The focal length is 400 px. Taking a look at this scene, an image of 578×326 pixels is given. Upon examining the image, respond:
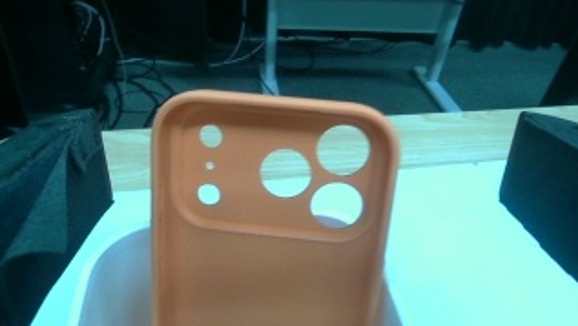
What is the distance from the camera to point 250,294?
14.2cm

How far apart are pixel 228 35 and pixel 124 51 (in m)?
0.515

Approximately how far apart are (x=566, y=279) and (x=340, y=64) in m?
1.756

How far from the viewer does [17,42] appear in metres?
1.082

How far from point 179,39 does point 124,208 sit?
4.608ft

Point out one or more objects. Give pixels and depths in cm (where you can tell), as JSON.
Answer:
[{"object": "orange phone case", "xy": [274, 241], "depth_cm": 13.6}, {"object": "white container", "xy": [97, 294]}]

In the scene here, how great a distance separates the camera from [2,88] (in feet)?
3.682

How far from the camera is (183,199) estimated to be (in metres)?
0.133

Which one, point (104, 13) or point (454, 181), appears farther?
point (104, 13)

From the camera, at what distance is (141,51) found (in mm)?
1774

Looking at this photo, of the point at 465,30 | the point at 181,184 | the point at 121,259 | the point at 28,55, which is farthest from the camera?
the point at 465,30

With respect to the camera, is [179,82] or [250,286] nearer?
[250,286]

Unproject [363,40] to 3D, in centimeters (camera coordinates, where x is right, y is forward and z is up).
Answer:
(40.7, 213.5, 66.6)

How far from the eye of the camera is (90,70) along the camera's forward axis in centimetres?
150.0

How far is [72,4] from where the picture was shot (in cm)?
141.2

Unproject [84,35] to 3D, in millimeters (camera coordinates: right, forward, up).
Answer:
(-802, 1527, 502)

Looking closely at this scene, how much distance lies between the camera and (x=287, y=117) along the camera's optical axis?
0.399 ft

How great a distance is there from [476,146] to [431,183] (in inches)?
3.86
